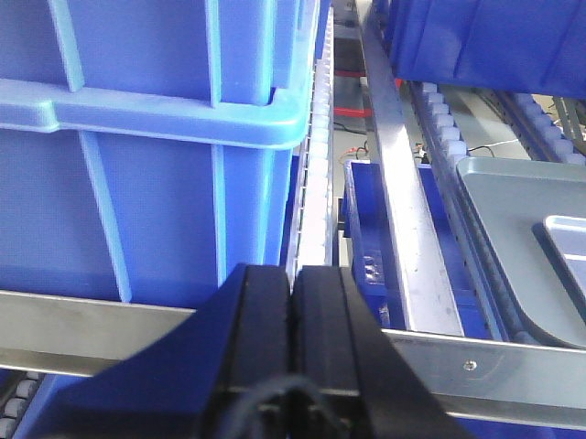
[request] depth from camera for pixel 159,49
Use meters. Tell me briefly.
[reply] The distance from the camera to pixel 159,49 is 0.211m.
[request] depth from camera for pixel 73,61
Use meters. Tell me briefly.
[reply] The distance from the camera to pixel 73,61 is 0.214m.
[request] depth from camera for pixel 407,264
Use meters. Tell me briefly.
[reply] The distance from the camera to pixel 407,264 is 0.370m.
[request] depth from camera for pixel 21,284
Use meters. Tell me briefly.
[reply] The distance from the camera to pixel 21,284 is 0.318m.
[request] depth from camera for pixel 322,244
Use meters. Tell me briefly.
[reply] The distance from the camera to pixel 322,244 is 0.435m.
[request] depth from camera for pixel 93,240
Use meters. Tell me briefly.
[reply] The distance from the camera to pixel 93,240 is 0.285m.
